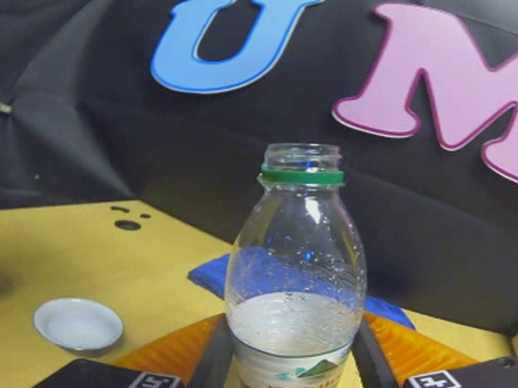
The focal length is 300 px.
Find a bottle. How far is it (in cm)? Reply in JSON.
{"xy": [296, 274], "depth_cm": 11.0}
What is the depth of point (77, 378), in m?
0.068
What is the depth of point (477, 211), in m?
0.406
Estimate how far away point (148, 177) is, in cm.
64.4
